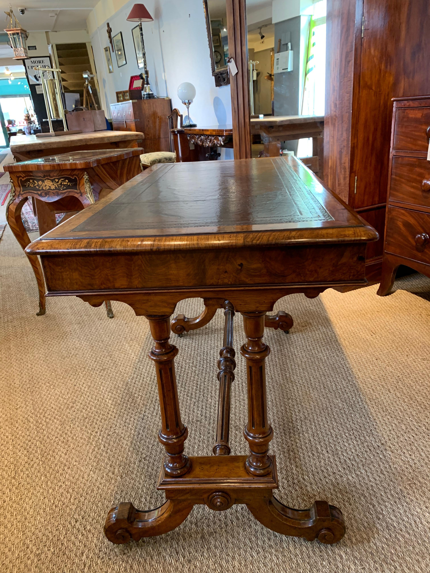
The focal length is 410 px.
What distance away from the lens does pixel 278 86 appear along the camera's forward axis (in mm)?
2375

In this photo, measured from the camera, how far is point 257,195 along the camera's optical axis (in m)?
0.98

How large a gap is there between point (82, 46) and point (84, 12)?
1883 millimetres

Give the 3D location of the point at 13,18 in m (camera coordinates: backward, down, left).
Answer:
(-8.20, -5.41, 4.06)

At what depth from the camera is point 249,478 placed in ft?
3.03

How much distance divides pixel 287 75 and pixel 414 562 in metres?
2.26

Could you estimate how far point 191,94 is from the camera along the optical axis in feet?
14.3

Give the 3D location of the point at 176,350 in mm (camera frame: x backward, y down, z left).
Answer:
(-906, 142, 86)

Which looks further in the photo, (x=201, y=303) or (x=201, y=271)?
(x=201, y=303)

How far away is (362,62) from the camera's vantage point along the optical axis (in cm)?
195

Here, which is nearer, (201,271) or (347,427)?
(201,271)

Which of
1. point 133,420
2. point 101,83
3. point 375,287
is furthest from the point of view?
point 101,83

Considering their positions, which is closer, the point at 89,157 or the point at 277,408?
the point at 277,408

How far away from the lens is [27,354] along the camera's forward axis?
1.85 metres

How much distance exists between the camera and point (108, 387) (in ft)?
5.16

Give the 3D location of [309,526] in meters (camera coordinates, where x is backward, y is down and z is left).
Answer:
(-0.93, 0.55, -0.22)

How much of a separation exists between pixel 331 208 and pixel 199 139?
3.03 metres

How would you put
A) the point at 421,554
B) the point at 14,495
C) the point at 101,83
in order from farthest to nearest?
the point at 101,83, the point at 14,495, the point at 421,554

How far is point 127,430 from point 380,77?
2.00 m

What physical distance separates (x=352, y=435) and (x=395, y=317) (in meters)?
0.85

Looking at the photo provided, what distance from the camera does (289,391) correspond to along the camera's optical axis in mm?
1479

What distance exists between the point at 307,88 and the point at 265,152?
0.53m

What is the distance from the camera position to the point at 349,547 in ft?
3.08
